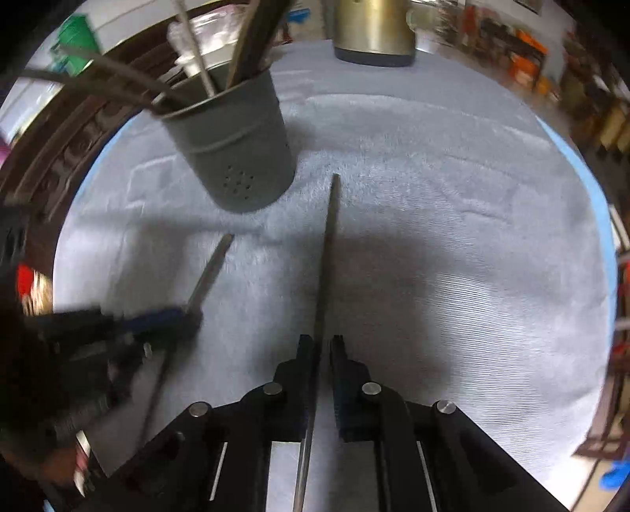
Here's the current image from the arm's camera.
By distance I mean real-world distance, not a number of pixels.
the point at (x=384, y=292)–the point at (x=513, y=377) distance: 110 millimetres.
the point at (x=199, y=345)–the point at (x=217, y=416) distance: 78 millimetres.
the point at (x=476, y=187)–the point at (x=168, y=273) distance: 250 millimetres.
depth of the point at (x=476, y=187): 159 millimetres.
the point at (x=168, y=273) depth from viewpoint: 153 millimetres.
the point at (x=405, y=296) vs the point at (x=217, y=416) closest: The point at (x=217, y=416).
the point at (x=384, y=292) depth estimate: 138 millimetres.
